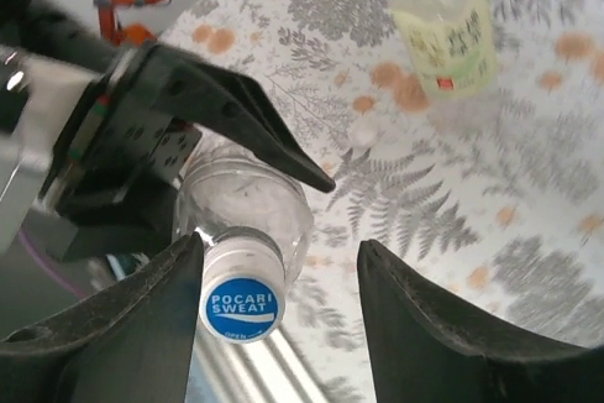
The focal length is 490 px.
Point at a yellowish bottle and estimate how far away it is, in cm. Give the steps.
Position in the image: (446, 29)
Endpoints: (392, 16), (489, 5)
Span in pixels = sqrt((489 - 392)^2 + (16 - 5)^2) = 98 px
Real span ≈ 6.3 cm
Distance from the camera = focal length * real span / span in pixels = 490 * 6.3 / 98 = 31.5 cm
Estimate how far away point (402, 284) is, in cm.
10.3
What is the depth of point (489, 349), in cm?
6.5
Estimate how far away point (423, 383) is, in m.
0.078
